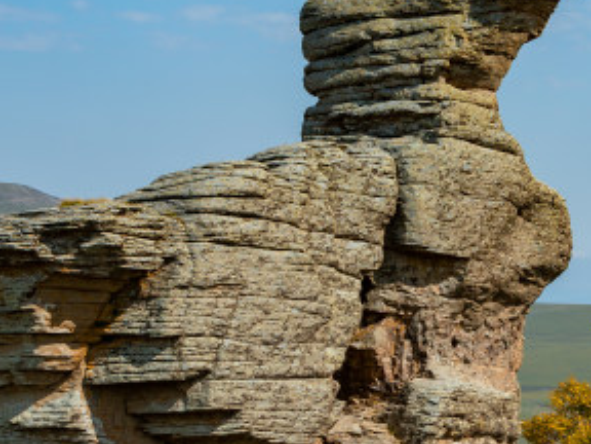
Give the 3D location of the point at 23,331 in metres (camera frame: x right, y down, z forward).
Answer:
(-7.52, 3.04, 44.09)

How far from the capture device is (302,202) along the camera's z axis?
46755 mm

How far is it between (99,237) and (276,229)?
5601 mm

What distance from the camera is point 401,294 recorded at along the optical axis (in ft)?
165

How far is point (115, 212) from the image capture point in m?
44.0

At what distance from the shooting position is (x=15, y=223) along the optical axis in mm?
44038

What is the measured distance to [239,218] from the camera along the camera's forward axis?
45.4 m

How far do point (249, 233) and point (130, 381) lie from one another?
17.7ft

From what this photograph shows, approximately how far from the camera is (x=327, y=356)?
4748 centimetres

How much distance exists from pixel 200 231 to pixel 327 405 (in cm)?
701

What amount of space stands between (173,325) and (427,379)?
10169 mm

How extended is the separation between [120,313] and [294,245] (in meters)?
5.51

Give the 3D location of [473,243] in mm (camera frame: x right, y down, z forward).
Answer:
(5737, 698, 50294)

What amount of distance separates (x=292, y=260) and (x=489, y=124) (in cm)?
908

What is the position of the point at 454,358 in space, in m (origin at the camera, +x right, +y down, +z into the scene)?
(5.28, 4.53, 51.72)

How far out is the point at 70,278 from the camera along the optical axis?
43947mm

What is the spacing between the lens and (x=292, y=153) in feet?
156

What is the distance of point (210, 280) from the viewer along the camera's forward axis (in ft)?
147
